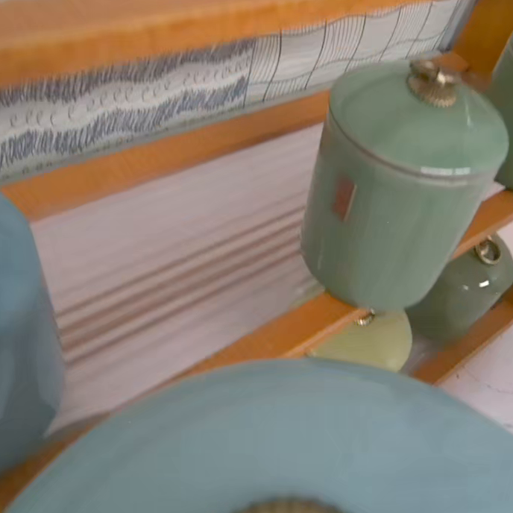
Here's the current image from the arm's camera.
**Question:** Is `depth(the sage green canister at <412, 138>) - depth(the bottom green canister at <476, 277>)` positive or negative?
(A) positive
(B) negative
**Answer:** B

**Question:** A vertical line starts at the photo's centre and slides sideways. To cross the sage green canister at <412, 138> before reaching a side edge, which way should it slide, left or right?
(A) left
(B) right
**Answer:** B

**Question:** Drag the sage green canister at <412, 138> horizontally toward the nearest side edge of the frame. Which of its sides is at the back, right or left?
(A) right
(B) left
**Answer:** B

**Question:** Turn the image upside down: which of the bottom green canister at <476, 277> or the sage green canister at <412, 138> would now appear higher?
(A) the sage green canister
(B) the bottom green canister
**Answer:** B

